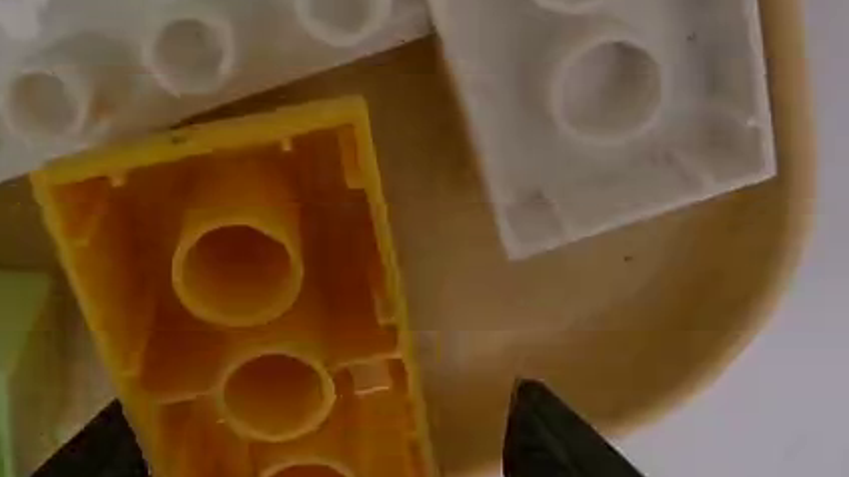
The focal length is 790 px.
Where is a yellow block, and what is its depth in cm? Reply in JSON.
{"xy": [359, 439], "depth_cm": 9.4}
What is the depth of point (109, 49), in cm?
8.0
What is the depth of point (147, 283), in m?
0.086
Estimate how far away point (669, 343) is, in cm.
10.6
